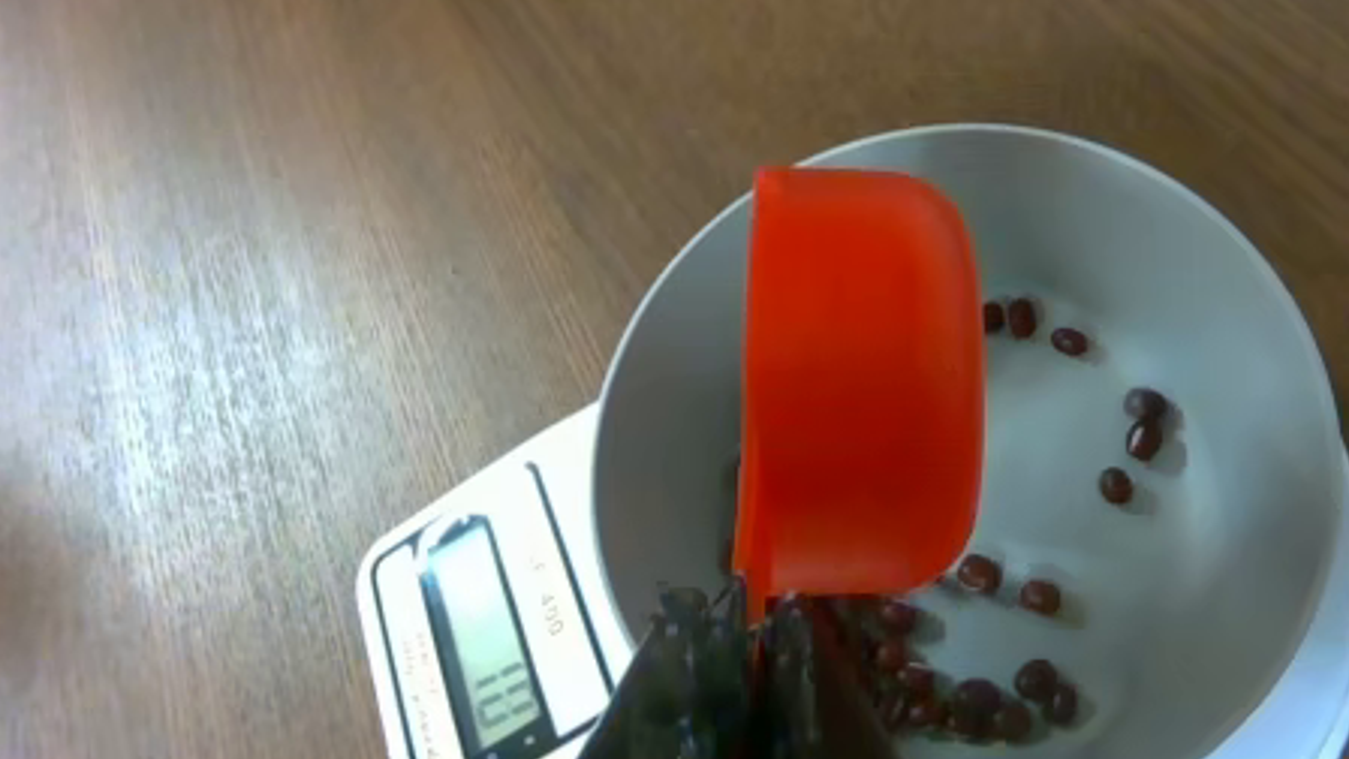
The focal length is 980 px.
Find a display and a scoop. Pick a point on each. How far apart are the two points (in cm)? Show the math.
Display: at (486, 646), depth ~ 23.7 cm
Scoop: at (862, 450), depth ~ 10.3 cm
Gap in the image plane ~ 10.4 cm
Depth gap = 23.7 - 10.3 = 13.4 cm
Total distance = sqrt(gap in the image plane**2 + depth gap**2) = sqrt(10.4**2 + 13.4**2) = 17.0 cm
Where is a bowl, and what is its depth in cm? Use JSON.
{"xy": [1190, 570], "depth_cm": 17.7}
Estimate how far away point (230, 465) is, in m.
0.31
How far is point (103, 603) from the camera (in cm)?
29.9
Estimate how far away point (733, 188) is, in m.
0.31
